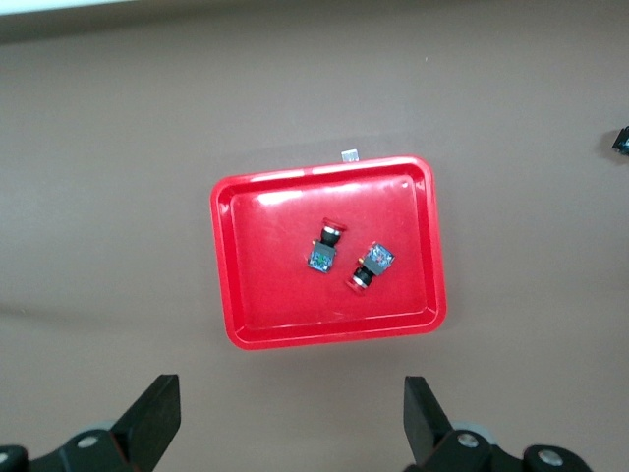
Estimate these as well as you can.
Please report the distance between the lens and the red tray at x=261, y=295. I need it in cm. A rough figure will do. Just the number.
60
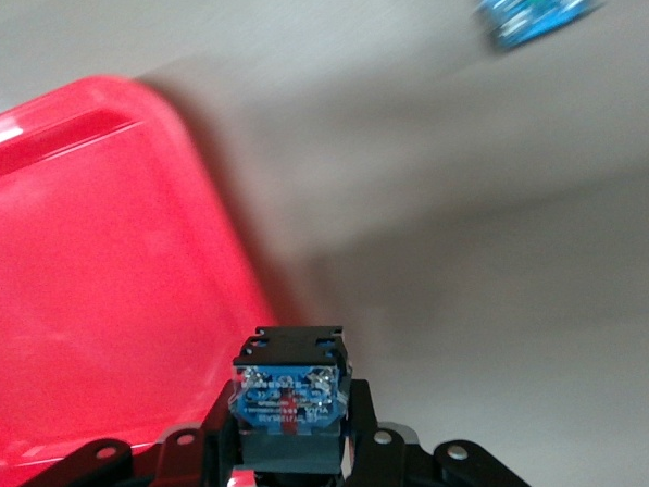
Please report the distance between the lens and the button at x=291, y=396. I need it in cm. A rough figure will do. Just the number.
13
